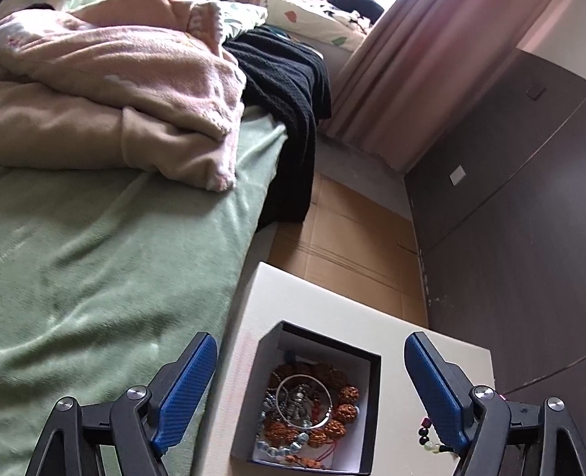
**depth from camera for the spot at pixel [338, 83]
Use inches.**
approximately 49.6 in

**Quick one: depth of the spot at pixel [229, 258] (inches)?**
approximately 12.0 in

**Which object has the greater depth, the spot at pixel [482, 362] or the spot at pixel [336, 163]?**
the spot at pixel [336, 163]

**Which has more distance from the camera: the spot at pixel [437, 197] or the spot at pixel [315, 391]?**
the spot at pixel [437, 197]

**How far away from the viewer does the spot at pixel [264, 320] sit (inches)?**
approximately 10.7 in

**So how far is the spot at pixel [338, 83] from the spot at pixel [437, 197] (inches)?**
approximately 30.2 in

